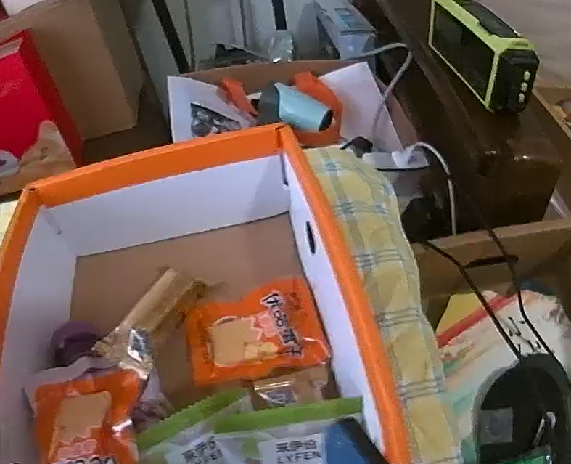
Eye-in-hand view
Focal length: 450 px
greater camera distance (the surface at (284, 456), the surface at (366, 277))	The surface at (366, 277)
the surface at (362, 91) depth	71.7 centimetres
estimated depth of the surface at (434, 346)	26.0 centimetres
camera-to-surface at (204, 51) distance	98.0 centimetres
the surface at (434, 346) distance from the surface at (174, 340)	16.1 centimetres
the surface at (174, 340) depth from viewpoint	25.9 centimetres
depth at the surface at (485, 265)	45.4 centimetres
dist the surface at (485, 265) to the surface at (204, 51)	79.5 centimetres
